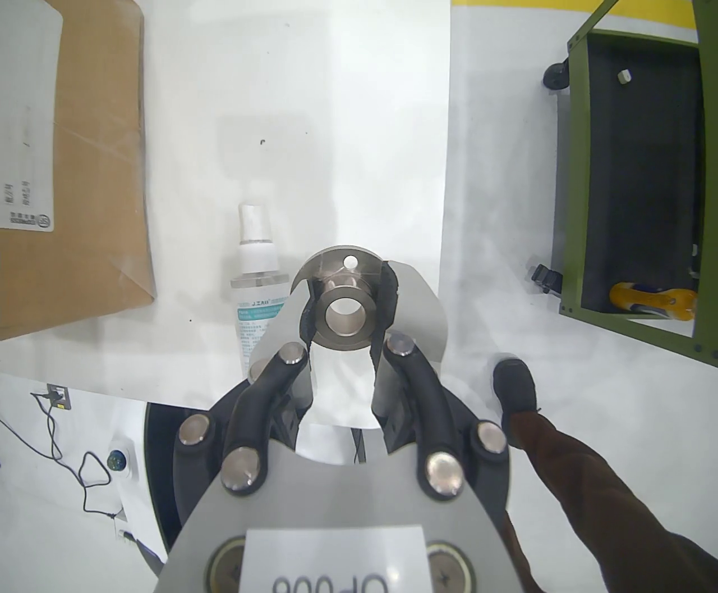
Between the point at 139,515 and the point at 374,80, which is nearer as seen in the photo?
the point at 374,80

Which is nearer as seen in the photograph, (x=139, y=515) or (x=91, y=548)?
(x=139, y=515)

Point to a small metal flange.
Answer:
[343,265]

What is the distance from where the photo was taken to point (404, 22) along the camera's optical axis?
0.170 metres

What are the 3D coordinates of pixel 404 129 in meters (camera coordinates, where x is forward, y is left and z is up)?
(0.180, -0.042, 0.111)

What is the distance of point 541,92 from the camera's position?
0.702 m

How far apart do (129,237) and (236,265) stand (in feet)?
0.269

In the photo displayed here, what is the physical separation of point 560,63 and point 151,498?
1.491m

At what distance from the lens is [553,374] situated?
78.8 centimetres

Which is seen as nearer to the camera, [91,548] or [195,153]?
[195,153]

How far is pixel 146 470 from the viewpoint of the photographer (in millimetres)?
582

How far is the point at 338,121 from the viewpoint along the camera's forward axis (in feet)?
0.608

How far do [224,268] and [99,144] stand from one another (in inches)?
4.58

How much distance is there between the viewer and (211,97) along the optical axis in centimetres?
19.6

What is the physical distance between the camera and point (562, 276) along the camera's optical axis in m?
0.682

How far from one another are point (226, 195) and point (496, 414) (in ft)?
3.172

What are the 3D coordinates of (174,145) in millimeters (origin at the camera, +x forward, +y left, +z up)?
(205, 131, 114)

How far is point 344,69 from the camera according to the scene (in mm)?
180
